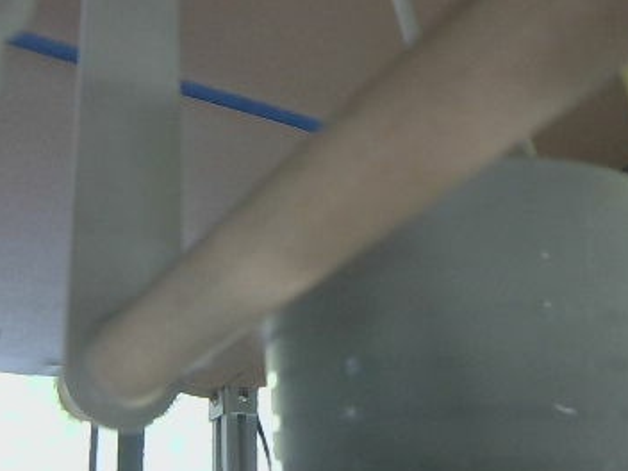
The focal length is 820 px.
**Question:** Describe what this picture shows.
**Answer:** A blurry close-up shows a rod crossing diagonally in front of a large rounded object, with a flat surface behind them and a bright area at the lower left.

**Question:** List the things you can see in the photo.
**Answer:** There is a tan rod, a pale flat strip with a rounded end, a large grey rounded object, a brownish surface with a blue strip, and a metal post.

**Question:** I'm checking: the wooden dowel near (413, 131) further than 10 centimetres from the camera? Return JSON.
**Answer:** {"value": false}

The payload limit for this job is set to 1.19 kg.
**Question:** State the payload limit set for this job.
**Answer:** 1.19 kg

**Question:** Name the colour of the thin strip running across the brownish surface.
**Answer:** The thin strip is blue.

